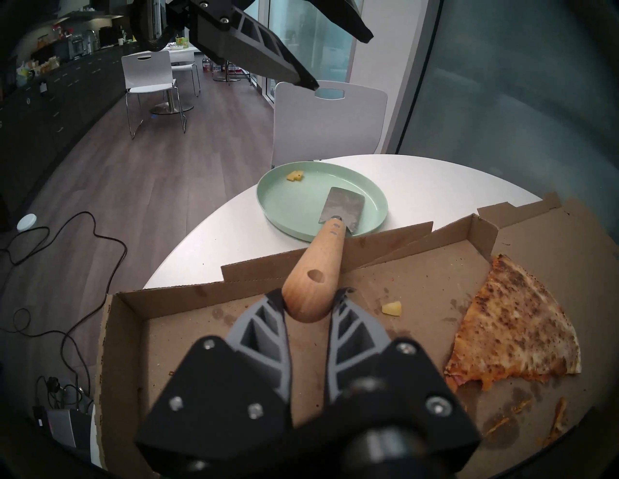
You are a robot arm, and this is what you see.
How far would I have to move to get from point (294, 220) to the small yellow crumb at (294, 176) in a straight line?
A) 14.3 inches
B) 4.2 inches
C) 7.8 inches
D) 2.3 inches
B

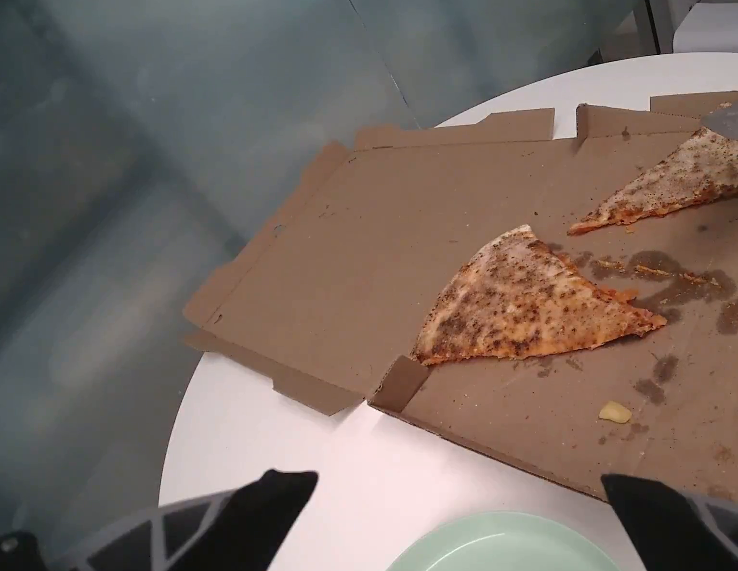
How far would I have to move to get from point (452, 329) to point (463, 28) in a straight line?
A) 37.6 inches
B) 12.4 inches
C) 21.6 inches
A

